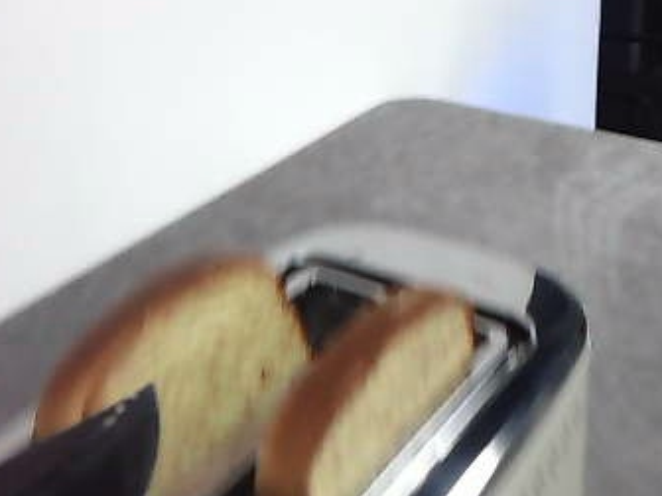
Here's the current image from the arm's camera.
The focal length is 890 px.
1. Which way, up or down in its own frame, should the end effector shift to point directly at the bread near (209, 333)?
In the gripper's frame, the vertical direction toward the bread near (209, 333) is down.
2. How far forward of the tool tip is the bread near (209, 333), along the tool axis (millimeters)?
For the fingertips to be even with the bread near (209, 333), the arm must advance 166mm.
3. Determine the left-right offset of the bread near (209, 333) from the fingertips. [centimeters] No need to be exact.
The side-to-side move that centers the gripper on the bread near (209, 333) is 9cm left.
